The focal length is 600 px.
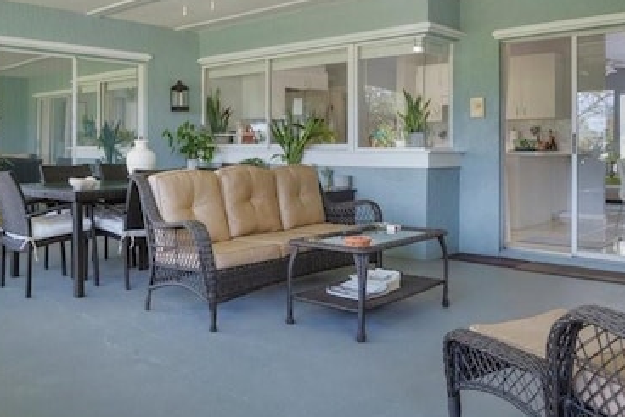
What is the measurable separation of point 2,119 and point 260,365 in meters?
4.81

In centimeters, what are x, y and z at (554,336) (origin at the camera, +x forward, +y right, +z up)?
(182, 69, -36)

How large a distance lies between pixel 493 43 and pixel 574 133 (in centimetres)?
113

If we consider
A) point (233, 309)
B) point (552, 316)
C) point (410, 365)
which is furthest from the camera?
point (233, 309)

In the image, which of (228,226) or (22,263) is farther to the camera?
(22,263)

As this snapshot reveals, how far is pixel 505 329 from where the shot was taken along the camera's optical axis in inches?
91.8

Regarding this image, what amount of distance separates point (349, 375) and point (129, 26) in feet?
17.9

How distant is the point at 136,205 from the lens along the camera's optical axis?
4.44 meters

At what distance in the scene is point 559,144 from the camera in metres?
7.06

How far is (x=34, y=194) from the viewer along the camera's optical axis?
455 cm

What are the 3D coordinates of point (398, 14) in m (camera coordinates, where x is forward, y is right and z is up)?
(5.76, 0.83, 1.89)

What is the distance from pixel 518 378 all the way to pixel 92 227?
342 centimetres

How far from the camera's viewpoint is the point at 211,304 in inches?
141

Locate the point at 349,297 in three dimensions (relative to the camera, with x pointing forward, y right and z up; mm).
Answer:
(3676, 211, -521)

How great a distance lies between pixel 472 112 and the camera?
19.6 ft

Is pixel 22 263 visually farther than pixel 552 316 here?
Yes

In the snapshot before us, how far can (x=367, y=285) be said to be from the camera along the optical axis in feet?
12.2

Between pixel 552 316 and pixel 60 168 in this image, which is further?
pixel 60 168

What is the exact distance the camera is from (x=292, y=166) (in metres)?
4.92

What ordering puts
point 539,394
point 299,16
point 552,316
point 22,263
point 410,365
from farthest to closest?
point 299,16 > point 22,263 > point 410,365 > point 552,316 > point 539,394

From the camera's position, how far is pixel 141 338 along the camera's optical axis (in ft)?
11.2

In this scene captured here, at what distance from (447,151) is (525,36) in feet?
4.23

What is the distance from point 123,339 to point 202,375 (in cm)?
72
